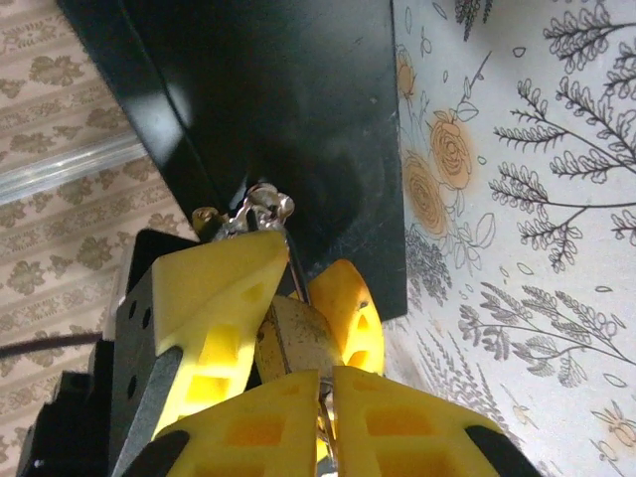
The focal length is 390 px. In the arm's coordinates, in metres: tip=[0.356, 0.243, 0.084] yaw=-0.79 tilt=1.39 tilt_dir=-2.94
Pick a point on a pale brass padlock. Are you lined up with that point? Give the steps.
Pale brass padlock: at (293, 343)
Going straight down, the gripper lands at: (325, 386)
Gap right in the picture ~ -0.012 m
Gap up in the picture ~ -0.004 m
Picture right, in the arm's axes = (cos(yaw), sin(yaw)) = (cos(-0.79), sin(-0.79)) = (0.704, -0.710)
Picture up, in the arm's axes = (-sin(yaw), cos(yaw)) = (0.710, 0.704)
Move = gap right * picture right + gap up * picture up = -0.012 * (0.704, -0.710) + (-0.004) * (0.710, 0.704) = (-0.011, 0.006) m
Goal = tip + move = (0.356, 0.243) + (-0.011, 0.006) = (0.345, 0.249) m
Length of the move = sqrt((-0.011)**2 + 0.006**2) = 0.013 m
Lined up (within 0.02 m)? 0.013 < 0.02, so yes
